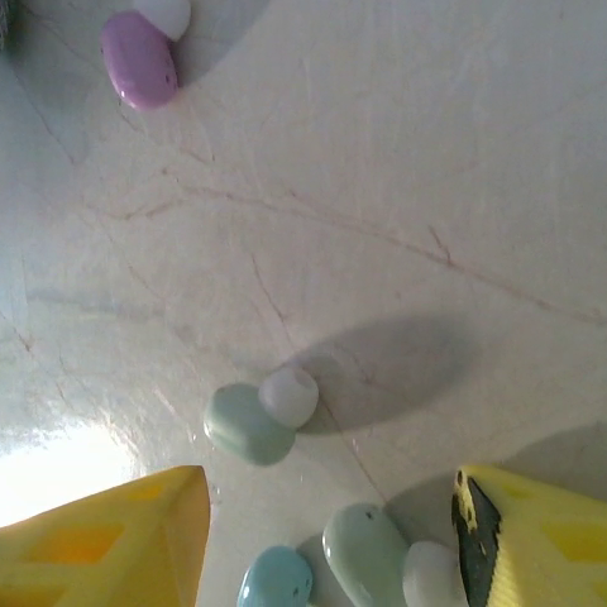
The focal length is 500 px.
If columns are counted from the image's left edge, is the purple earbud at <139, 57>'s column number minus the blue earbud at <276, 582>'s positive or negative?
negative
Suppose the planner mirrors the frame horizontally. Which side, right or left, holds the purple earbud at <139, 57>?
right
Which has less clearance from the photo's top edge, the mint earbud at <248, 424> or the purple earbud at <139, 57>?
the purple earbud
